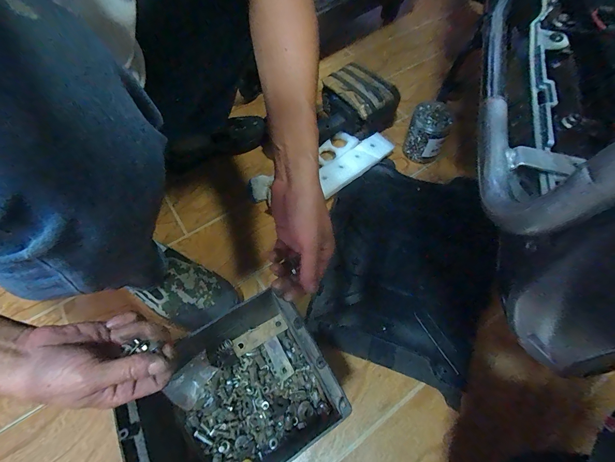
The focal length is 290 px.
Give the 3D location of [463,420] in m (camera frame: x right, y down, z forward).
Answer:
(0.219, 0.266, 0.409)

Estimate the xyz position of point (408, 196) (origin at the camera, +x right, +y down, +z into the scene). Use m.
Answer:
(0.212, -0.073, 0.609)

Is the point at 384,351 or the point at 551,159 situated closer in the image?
the point at 551,159

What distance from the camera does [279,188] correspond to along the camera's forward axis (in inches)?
13.44

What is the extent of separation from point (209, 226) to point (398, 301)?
0.392 m

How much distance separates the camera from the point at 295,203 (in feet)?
1.038

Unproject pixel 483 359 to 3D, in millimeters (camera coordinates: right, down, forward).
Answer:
(267, 195, 441)

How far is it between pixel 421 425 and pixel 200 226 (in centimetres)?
51.0

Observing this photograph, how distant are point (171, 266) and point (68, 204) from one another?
34.3 centimetres

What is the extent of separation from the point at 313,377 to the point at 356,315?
12.5 centimetres

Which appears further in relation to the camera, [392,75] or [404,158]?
[392,75]

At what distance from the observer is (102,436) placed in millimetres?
415

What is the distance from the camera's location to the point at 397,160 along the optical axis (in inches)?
26.71

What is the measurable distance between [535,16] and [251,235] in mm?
513

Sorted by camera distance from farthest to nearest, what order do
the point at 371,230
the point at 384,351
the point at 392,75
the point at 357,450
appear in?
the point at 392,75 > the point at 371,230 > the point at 384,351 > the point at 357,450

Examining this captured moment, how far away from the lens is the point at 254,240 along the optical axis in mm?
584

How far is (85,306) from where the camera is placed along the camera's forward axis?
0.523 metres

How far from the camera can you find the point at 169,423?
37.5cm

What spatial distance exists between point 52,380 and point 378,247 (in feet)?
1.558

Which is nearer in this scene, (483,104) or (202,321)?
(483,104)

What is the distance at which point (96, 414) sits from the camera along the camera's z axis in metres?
0.426

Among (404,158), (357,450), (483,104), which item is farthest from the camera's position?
(404,158)

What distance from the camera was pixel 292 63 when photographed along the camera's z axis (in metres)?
0.324
